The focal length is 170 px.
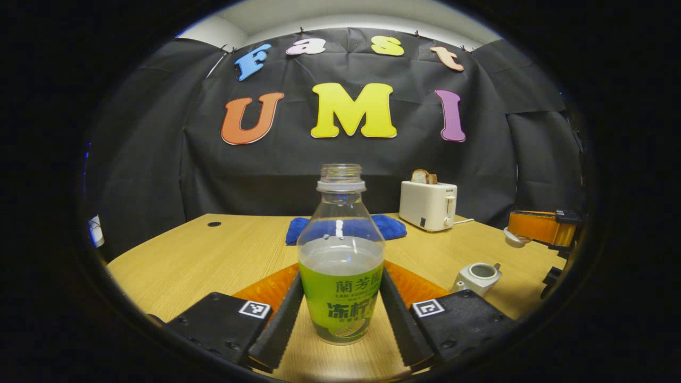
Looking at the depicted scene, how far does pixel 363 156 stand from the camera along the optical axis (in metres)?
0.617

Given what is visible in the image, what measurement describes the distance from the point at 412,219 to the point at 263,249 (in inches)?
17.00

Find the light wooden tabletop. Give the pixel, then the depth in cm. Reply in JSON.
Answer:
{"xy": [213, 260], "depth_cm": 23.8}

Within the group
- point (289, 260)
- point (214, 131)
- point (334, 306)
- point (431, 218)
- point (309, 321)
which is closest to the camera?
point (334, 306)

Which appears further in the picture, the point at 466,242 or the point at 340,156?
the point at 340,156

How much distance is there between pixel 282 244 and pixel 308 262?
29.5 centimetres

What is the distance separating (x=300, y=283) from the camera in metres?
0.107

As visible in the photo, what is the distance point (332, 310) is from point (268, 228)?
42.0cm

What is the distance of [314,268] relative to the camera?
0.305 ft

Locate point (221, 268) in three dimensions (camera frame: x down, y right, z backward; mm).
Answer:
(145, -208, -217)

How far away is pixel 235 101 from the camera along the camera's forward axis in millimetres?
567

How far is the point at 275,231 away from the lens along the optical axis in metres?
0.441

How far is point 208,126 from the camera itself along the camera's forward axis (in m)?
0.560

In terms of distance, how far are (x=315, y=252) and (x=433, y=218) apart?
1.437 ft

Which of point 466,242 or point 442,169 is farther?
point 442,169

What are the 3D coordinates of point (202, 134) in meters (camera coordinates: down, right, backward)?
(-0.332, -0.653, -0.561)

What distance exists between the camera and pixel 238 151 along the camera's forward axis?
0.595m

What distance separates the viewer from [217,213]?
2.088 ft
